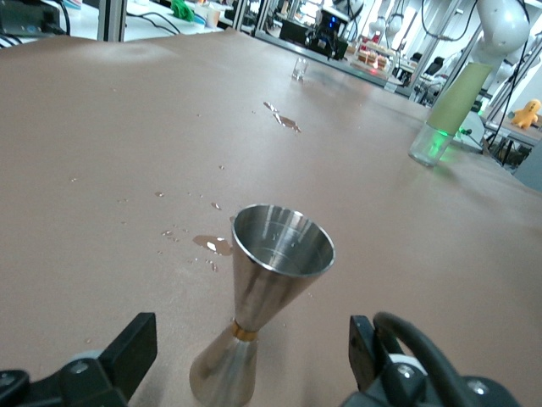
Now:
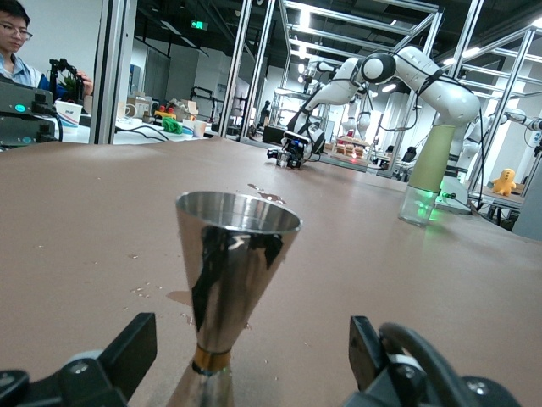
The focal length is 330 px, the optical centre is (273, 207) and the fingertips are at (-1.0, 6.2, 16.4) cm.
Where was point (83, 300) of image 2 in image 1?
[121, 243]
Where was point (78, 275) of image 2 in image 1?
[112, 216]
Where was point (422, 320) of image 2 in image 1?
[411, 280]
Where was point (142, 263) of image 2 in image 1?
[168, 202]
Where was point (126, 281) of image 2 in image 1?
[156, 222]
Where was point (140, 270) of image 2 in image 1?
[167, 211]
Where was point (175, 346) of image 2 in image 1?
[204, 292]
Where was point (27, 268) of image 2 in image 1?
[67, 205]
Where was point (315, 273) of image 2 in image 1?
[323, 221]
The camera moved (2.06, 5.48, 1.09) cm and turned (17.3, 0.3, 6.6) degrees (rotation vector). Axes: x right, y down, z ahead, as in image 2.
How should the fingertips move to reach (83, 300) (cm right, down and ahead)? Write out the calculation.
Same point in image 1: (121, 243)
Lens distortion: small
Corrected for the turn = (121, 243) rotated by (-17.3, -0.3, -6.6) degrees = (116, 371)
Disparity in y = 371 - 300 = 71 px
Pixels from centre = 371 - 207 = 164 px
Depth = (focal length × move down - pixels from centre × move ahead) / disparity = (330 × 5.48 - 164 × 1.09) / 71 = (1808.4 - 178.76) / 71 = 1629.64 / 71 = 23.0 cm
Right of the camera ≈ -13.4 cm
Down from the camera ≈ 6.6 cm
Offset = (right, down, depth) - fingertips = (-13.4, 6.6, 23.0) - (-1.0, 6.2, 16.4) = (-12.4, 0.4, 6.6) cm
Is that point where the fingertips would close? no
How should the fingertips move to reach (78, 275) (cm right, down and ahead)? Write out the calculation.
Same point in image 1: (112, 216)
Lens distortion: small
Corrected for the turn = (112, 216) rotated by (-17.3, -0.3, -6.6) degrees = (107, 340)
Disparity in y = 340 - 275 = 65 px
Pixels from centre = 340 - 207 = 133 px
Depth = (focal length × move down - pixels from centre × move ahead) / disparity = (330 × 5.48 - 133 × 1.09) / 65 = (1808.4 - 144.97) / 65 = 1663.43 / 65 = 25.6 cm
Right of the camera ≈ -15.4 cm
Down from the camera ≈ 5.4 cm
Offset = (right, down, depth) - fingertips = (-15.4, 5.4, 25.6) - (-1.0, 6.2, 16.4) = (-14.4, -0.8, 9.2) cm
Is that point where the fingertips would close? no
